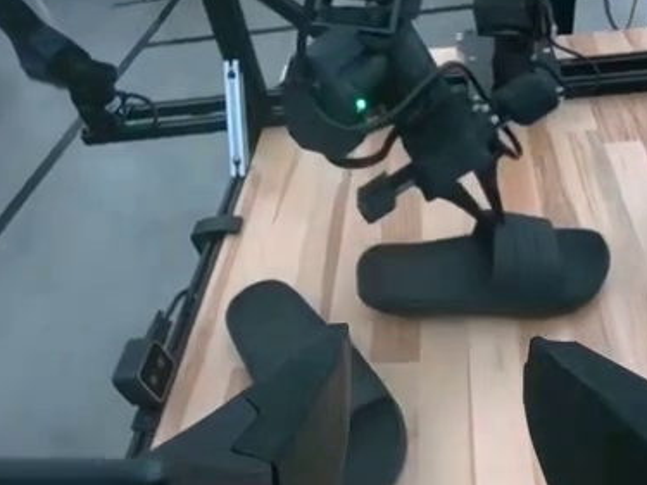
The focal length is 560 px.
Prompt: If the gripper fingers can only open to 19 centimetres, is the black slide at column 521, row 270 narrow enough to fit between them? Reply YES or NO.
Response: YES

Prompt: Should the black slide go left or right if it is to be horizontally centred in this photo?
Response: left

